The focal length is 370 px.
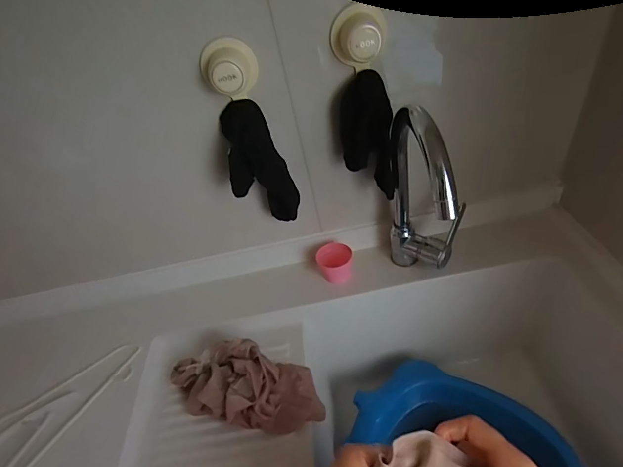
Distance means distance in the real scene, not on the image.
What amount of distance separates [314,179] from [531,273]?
1.343 ft

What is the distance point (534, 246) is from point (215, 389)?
0.558 m

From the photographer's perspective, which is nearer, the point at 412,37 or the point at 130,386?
the point at 130,386

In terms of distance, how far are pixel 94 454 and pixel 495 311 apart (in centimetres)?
65.9

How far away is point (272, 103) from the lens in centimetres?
49.0

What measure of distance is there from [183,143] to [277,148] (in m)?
0.654

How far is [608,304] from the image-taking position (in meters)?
0.523

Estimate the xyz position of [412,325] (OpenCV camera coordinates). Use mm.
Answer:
(181, 164, 665)

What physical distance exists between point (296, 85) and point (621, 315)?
535 mm

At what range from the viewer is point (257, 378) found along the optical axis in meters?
0.508

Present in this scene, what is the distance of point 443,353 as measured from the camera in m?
0.683

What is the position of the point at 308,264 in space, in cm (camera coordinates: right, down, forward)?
(-0.6, 5.6, 67.7)

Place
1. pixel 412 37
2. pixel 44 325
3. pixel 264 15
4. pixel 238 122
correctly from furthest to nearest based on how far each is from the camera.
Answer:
pixel 412 37 → pixel 44 325 → pixel 238 122 → pixel 264 15

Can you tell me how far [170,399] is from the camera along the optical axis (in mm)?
556

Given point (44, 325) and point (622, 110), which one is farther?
point (44, 325)

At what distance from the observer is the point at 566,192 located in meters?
0.598

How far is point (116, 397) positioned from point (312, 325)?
31.1 cm

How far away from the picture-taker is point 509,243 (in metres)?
0.645

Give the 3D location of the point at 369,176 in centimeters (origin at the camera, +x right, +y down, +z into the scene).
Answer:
(9.0, -8.8, 58.1)

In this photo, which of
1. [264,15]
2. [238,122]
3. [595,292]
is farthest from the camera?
[595,292]

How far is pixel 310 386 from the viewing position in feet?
1.733

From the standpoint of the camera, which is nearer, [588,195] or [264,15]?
[264,15]

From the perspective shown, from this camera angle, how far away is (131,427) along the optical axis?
20.58 inches
